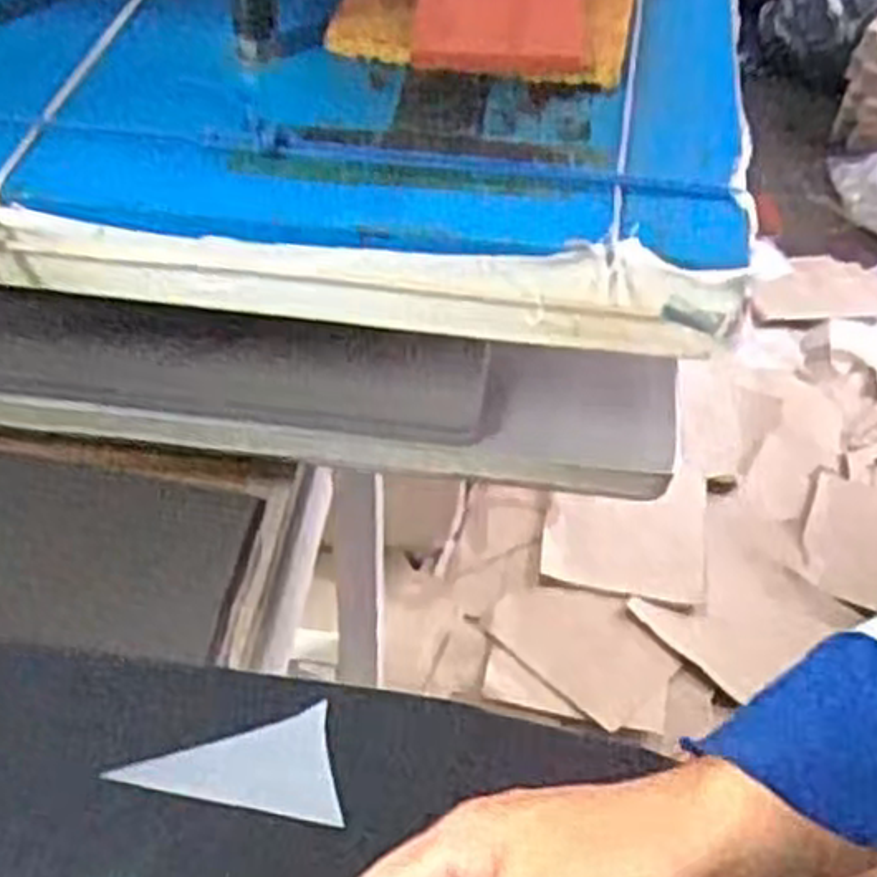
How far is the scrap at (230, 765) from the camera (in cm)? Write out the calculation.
Edges: (102, 778), (327, 703)
Actual span: about 8.8 cm
Span in the image = sqrt((327 - 102)^2 + (778 - 703)^2) = 237 px
Focal length: about 1180 px
Distance from the camera = focal length * actual span / span in the image = 1180 * 8.8 / 237 = 43.8 cm
